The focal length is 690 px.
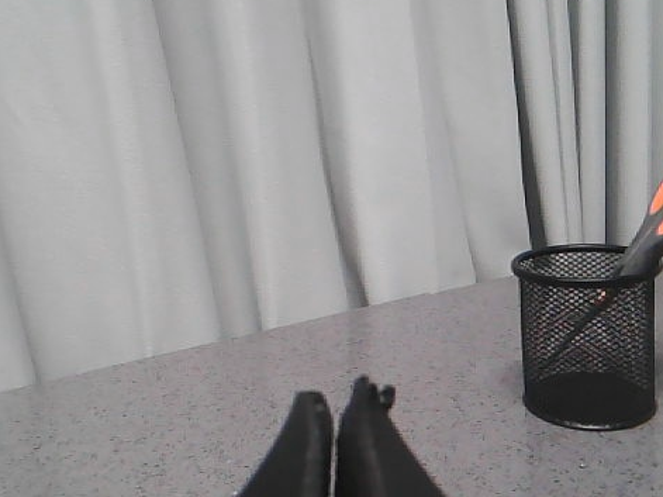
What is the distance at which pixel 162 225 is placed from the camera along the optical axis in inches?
23.33

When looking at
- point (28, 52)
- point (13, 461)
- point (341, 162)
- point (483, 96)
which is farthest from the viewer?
point (483, 96)

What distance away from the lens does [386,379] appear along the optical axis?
53.0cm

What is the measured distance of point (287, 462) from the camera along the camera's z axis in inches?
3.44

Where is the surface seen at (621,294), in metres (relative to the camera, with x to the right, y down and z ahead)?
(0.171, 0.027, 0.411)

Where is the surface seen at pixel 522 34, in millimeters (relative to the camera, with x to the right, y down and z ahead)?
(205, -229, 744)

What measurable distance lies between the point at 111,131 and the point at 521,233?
470 millimetres

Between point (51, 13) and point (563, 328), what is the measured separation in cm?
45.0

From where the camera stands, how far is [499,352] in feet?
1.841

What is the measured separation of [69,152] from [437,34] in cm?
37.7

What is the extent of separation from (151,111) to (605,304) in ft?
1.241

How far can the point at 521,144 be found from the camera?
0.793 metres

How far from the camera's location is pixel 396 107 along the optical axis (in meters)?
0.664

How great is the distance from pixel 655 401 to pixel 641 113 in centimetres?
47.2

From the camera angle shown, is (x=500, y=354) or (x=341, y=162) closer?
(x=500, y=354)

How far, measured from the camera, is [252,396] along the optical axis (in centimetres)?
52.4

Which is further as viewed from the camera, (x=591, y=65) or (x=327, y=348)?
(x=591, y=65)

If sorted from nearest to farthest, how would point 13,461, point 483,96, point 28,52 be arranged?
point 13,461 → point 28,52 → point 483,96

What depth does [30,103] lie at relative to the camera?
0.561m

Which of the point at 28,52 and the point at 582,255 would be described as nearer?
the point at 582,255

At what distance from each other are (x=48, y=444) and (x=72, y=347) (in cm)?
13.4

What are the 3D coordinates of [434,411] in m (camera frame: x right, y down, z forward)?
(0.070, 0.111, 0.473)

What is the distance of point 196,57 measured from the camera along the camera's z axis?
1.998ft
